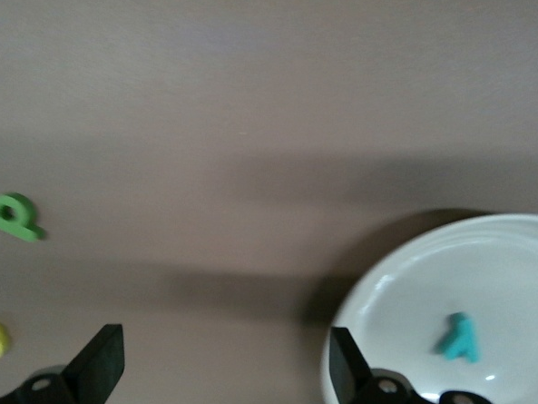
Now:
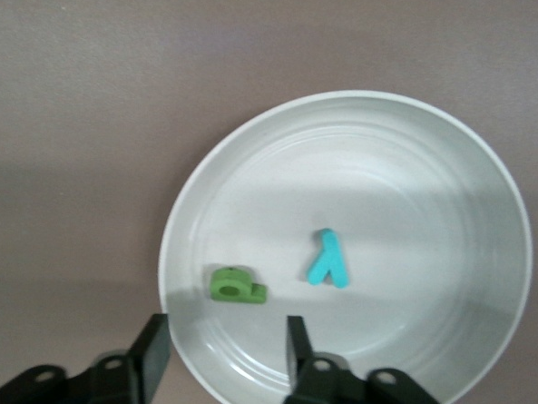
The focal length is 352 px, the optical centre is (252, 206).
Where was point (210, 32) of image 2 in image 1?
[371, 151]
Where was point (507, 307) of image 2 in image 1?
out of view
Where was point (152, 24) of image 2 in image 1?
[321, 146]
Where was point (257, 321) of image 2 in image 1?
hidden
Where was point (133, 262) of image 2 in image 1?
[288, 337]
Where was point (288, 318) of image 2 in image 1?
on the gripper
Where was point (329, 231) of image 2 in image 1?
[465, 315]
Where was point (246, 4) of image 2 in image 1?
[405, 128]
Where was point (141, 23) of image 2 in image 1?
[310, 145]
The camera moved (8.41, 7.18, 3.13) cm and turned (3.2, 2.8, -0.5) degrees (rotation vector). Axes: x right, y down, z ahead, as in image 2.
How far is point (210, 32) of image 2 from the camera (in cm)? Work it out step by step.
Match in image 1: (371, 151)
Lens distortion: small
With the camera's turn undone = (371, 151) rotated by (-3.2, -2.8, 0.5) degrees = (352, 173)
Parallax in x = 352 - 210 = 142 px
Pixels from centre = 352 - 252 = 100 px
Depth = (focal length * move right - pixels from centre * move ahead) / parallax = (352 * 8.41 - 100 * 3.13) / 142 = (2960.32 - 313) / 142 = 2647.32 / 142 = 18.6 cm
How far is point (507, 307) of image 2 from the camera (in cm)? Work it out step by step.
Match in image 1: out of view, so can't triangulate
Estimated depth: about 19.3 cm
